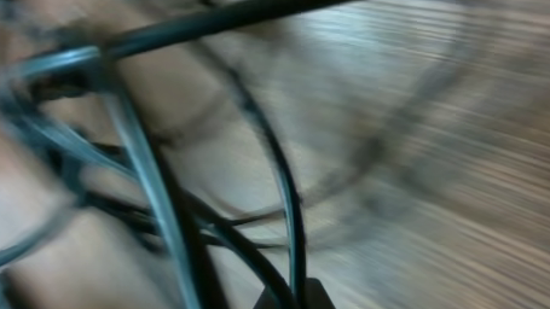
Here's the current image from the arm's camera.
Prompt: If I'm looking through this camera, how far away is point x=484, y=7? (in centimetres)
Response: 11.5cm.

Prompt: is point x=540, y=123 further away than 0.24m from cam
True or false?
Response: False.

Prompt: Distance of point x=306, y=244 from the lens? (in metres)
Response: 0.171m.

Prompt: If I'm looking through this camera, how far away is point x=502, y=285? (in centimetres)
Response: 12.0cm.

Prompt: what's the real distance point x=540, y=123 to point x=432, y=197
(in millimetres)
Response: 41mm.

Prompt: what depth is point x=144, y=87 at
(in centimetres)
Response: 23.9cm.

